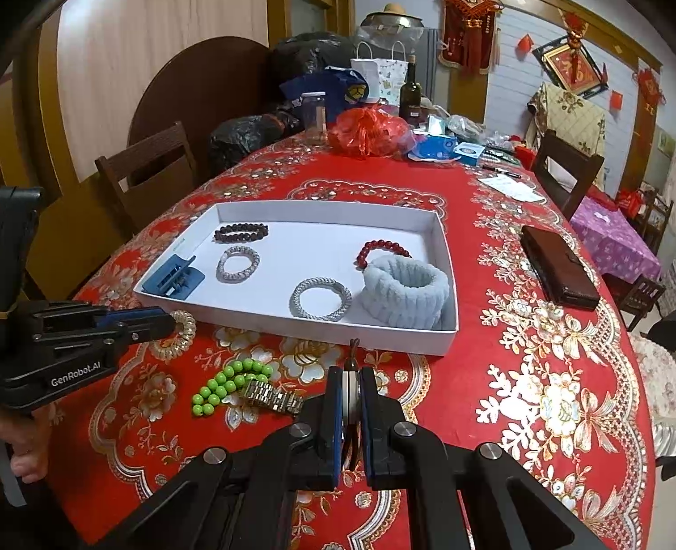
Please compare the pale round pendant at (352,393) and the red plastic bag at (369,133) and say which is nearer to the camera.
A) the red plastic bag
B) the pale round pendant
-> B) the pale round pendant
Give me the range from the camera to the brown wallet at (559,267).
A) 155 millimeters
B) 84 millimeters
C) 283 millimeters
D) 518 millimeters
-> C) 283 millimeters
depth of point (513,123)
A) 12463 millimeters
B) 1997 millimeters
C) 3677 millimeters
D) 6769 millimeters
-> B) 1997 millimeters
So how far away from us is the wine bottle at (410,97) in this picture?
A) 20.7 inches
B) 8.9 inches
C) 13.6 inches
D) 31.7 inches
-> D) 31.7 inches
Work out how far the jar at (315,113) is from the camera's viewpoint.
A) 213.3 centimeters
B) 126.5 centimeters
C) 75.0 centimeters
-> C) 75.0 centimeters
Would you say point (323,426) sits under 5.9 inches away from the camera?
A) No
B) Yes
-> B) Yes
